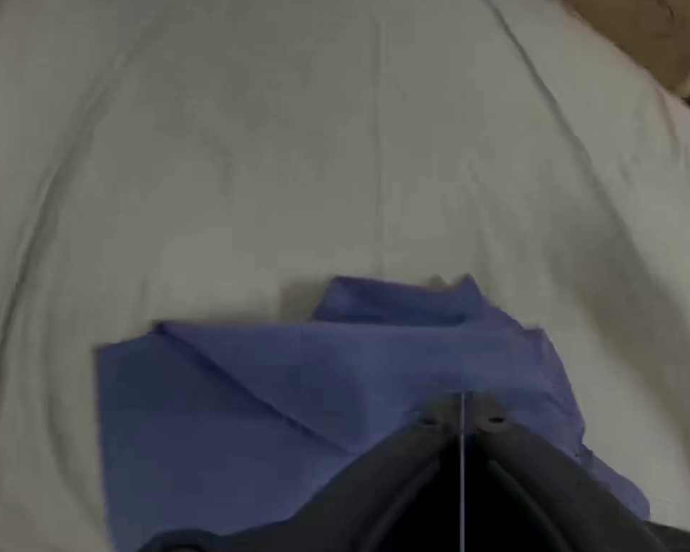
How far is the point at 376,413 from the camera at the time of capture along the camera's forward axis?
7.86 inches

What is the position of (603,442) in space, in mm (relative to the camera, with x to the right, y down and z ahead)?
(150, 109, 202)

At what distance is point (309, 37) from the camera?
422 mm

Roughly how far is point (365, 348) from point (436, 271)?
3.21 inches

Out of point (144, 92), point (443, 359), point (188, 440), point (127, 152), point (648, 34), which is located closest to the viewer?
point (188, 440)

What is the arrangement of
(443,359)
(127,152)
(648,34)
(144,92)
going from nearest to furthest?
(443,359) → (127,152) → (144,92) → (648,34)

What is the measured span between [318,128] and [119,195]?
6.63 inches

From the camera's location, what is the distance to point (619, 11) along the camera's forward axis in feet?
2.04

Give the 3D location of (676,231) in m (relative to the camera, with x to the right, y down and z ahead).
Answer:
(0.335, -0.039, 0.317)

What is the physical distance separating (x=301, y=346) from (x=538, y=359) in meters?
0.14

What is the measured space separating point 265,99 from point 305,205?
134 mm

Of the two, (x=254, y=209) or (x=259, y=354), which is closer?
(x=259, y=354)

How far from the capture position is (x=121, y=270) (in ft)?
0.79

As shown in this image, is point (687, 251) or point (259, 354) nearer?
point (259, 354)

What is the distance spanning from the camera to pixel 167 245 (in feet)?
0.84

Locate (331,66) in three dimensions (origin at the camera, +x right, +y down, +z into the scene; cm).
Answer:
(-2.3, -21.4, 38.9)

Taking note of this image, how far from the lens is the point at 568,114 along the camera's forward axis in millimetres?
403

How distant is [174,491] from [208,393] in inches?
2.12

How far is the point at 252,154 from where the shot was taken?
1.006 feet

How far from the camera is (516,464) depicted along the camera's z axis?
71 millimetres

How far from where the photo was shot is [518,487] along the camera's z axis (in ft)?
0.22

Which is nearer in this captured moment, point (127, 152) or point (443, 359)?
point (443, 359)

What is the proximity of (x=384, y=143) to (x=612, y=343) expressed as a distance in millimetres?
241
